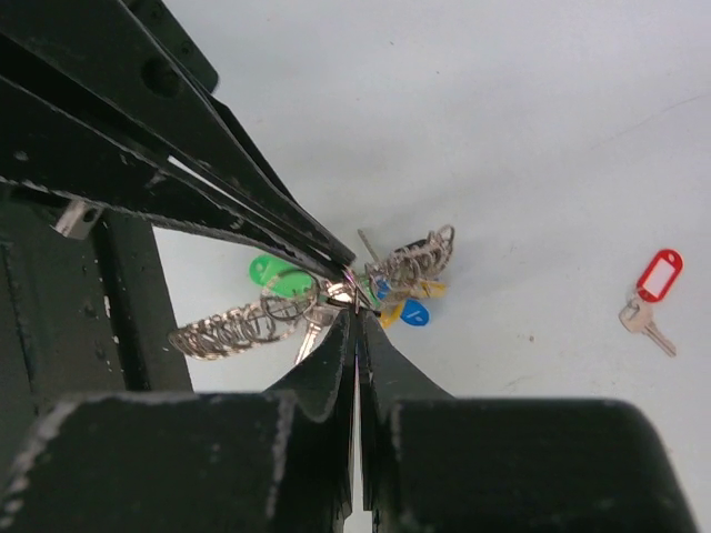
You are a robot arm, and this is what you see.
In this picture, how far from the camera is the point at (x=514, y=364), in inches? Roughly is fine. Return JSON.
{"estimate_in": 13}

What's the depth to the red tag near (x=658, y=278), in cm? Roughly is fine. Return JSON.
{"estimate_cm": 34}

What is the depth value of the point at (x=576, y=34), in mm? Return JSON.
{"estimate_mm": 360}

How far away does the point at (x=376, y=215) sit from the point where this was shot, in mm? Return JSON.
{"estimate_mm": 328}

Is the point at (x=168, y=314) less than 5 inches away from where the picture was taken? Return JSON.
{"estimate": false}

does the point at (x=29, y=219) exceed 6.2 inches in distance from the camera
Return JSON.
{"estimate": true}

